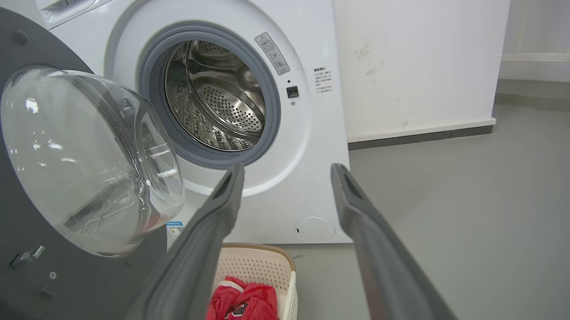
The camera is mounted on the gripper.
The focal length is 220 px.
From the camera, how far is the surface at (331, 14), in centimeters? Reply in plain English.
The camera sees the surface at (331, 14) at a depth of 35.4 cm.

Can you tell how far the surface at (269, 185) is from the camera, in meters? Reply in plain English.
The z-distance from the camera to the surface at (269, 185) is 0.565 m.

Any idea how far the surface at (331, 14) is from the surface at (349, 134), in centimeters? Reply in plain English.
The 3D distance between the surface at (331, 14) and the surface at (349, 134) comes to 77.3 cm.

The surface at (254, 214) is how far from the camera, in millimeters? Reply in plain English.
From where the picture was taken, the surface at (254, 214) is about 624 mm away.

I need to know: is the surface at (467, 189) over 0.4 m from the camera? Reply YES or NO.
YES

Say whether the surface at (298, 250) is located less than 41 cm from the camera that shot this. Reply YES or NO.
NO

